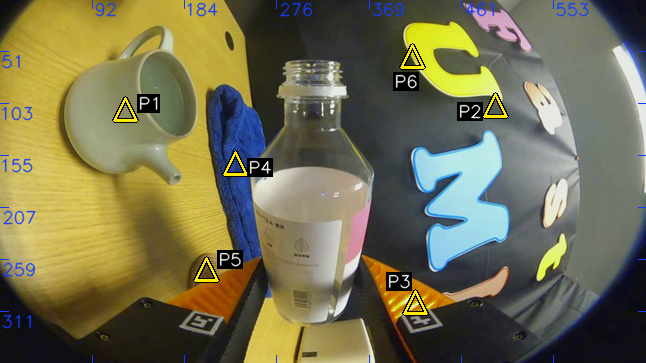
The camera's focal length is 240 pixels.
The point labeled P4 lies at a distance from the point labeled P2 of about 79.6 cm.
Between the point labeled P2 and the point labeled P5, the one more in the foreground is the point labeled P5.
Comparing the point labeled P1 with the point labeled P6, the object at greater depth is the point labeled P6.
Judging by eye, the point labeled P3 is 8.3 cm from the camera.
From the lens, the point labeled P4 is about 32.2 cm away.
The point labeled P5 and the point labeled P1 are 19.0 cm apart.
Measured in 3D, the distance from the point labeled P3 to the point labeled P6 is 71.5 cm.
